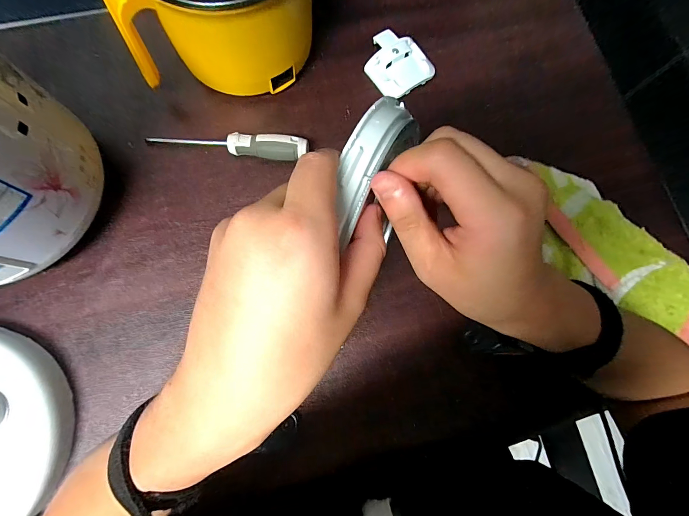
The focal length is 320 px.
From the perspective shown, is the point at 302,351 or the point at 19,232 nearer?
the point at 302,351

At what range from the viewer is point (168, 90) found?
1.306 feet

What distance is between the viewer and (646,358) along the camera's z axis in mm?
267

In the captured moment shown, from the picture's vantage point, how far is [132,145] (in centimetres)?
37.2

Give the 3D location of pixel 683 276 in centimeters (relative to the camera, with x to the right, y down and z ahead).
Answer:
(36.7, 2.0, 34.9)

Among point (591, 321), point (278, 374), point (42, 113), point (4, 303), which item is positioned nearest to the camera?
point (278, 374)

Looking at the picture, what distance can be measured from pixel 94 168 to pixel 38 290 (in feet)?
0.459

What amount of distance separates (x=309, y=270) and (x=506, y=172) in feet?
0.320

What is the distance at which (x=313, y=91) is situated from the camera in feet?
1.321

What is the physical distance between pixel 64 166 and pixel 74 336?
0.168m

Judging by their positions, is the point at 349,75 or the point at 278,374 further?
the point at 349,75

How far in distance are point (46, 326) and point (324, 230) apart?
1.222 feet

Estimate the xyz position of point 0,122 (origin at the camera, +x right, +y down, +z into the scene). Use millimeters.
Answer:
(-241, -95, 226)

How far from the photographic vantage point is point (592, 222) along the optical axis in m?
0.351

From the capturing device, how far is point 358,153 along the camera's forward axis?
0.162m

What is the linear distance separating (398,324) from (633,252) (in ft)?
0.864

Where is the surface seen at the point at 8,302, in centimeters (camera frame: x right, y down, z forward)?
(-34.3, 4.6, 33.0)

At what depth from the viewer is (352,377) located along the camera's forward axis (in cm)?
33.5

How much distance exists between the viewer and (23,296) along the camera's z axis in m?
0.331

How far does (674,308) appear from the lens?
0.353 m

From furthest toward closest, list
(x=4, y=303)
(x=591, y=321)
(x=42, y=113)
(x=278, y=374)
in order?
(x=4, y=303) > (x=42, y=113) > (x=591, y=321) > (x=278, y=374)

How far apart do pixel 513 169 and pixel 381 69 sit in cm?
32.5

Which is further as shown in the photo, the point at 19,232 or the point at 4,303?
the point at 4,303
